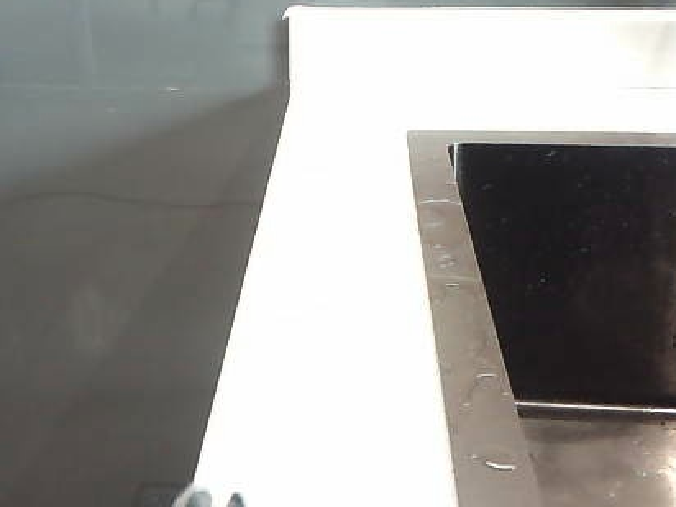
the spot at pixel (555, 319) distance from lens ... 21 inches.
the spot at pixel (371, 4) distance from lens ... 23 inches.
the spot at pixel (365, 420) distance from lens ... 10 inches.
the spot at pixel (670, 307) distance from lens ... 21 inches.
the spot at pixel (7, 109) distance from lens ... 24 inches.
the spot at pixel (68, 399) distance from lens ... 31 inches.
